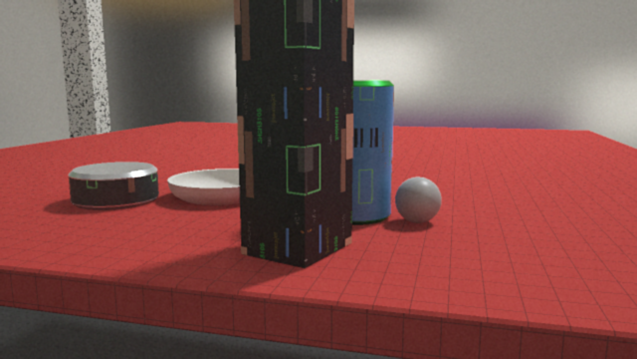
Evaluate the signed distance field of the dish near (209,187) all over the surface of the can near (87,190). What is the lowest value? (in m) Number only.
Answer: 0.010
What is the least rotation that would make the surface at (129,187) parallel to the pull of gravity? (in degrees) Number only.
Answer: 0
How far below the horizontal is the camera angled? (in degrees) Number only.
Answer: 11
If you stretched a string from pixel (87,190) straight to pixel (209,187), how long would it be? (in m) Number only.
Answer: 0.115
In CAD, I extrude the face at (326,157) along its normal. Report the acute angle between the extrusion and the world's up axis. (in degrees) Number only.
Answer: 90
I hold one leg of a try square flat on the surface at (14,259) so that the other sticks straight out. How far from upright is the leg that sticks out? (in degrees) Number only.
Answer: 0
